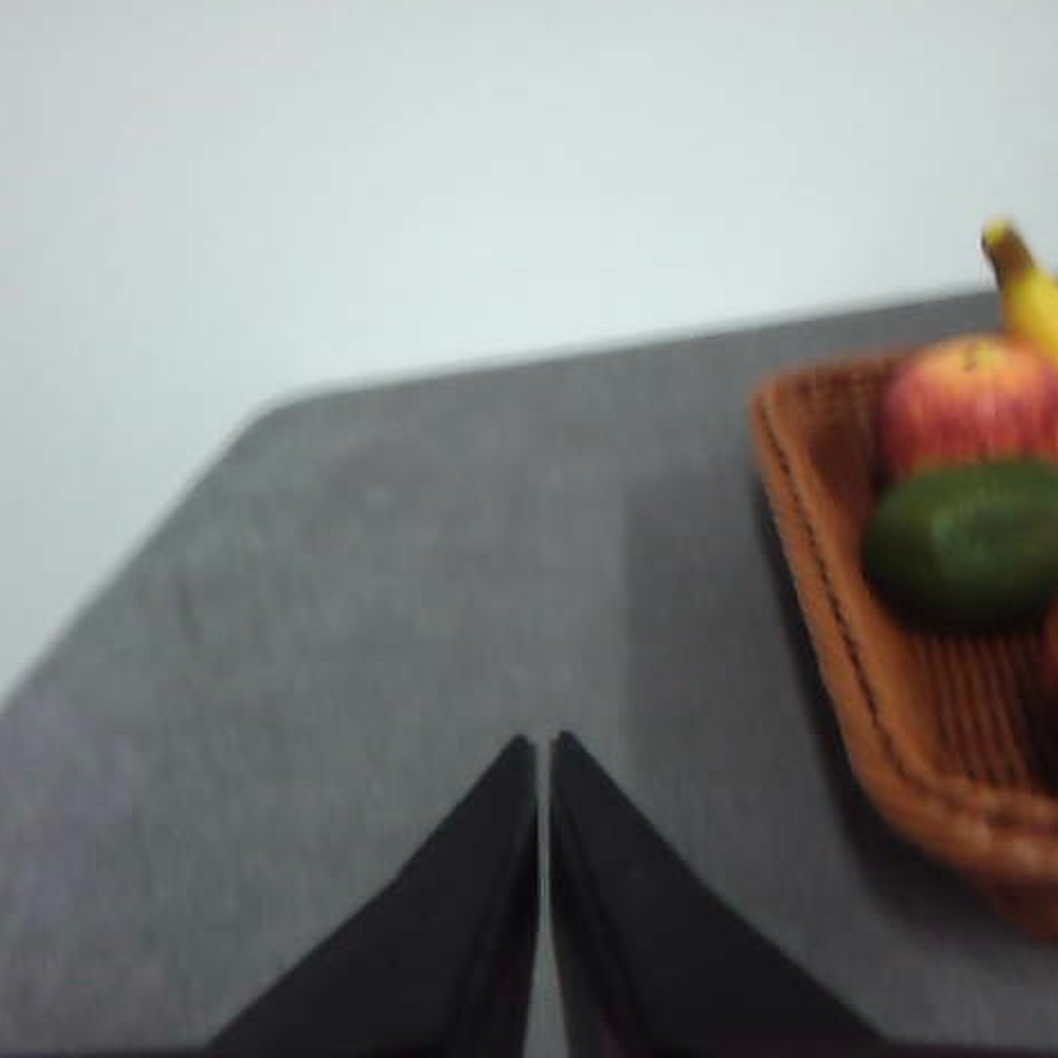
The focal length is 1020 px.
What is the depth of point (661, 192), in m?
0.680
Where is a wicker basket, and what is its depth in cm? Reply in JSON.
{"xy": [919, 675], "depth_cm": 32.3}
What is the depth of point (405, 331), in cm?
72.6
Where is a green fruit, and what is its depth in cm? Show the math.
Position in the image: (969, 546)
Opposite edges: (997, 461), (997, 625)
Size in pixels = 625 − 461 = 164 px
Actual size ≈ 5.3 cm
Distance from the camera = focal length × actual size ÷ size in pixels = 1020 × 5.3 ÷ 164 = 33.0 cm
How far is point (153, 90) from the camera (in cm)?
66.0
